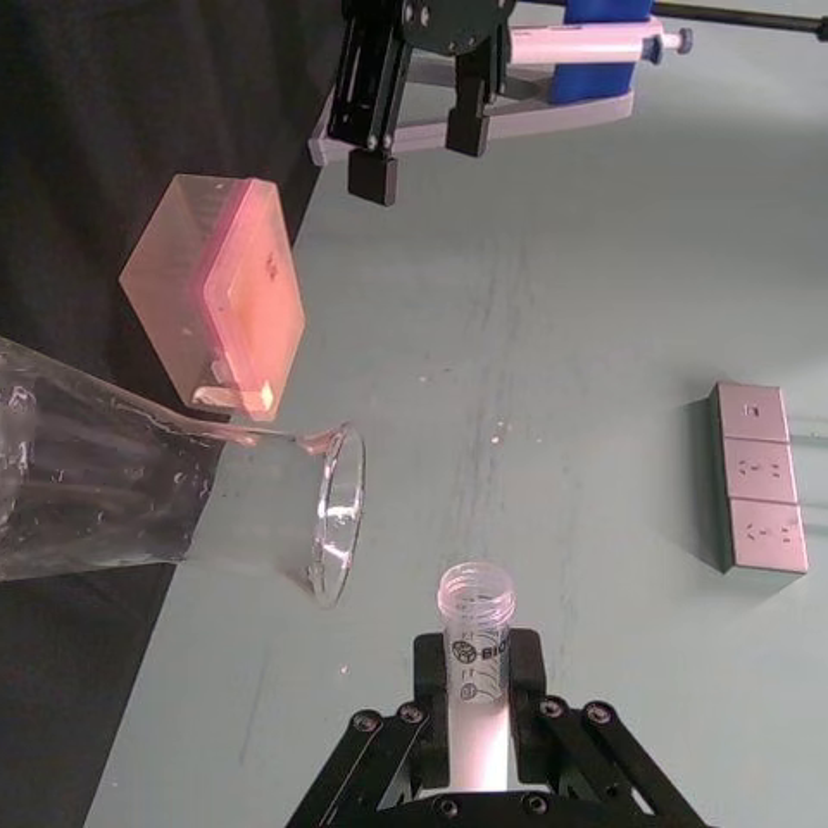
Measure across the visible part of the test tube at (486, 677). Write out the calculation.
Real span ≈ 1.3 cm
Edge pixels: (447, 677), (508, 677)
Span in pixels = 508 − 447 = 61 px
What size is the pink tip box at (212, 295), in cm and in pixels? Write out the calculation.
Real span ≈ 13.1 cm
Edge pixels: (207, 410), (219, 177)
Span in pixels = √((219 − 207)² + (410 − 177)²) = 233 px
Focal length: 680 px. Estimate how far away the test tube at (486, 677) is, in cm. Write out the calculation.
Depth = focal length × real span / span in pixels = 680 × 1.3 / 61 = 14.5 cm
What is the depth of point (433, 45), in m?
0.242
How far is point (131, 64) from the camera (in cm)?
30.4
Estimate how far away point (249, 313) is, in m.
0.349
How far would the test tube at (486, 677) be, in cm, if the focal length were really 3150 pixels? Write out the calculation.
Depth = focal length × real span / span in pixels = 3150 × 1.3 / 61 = 67.1 cm
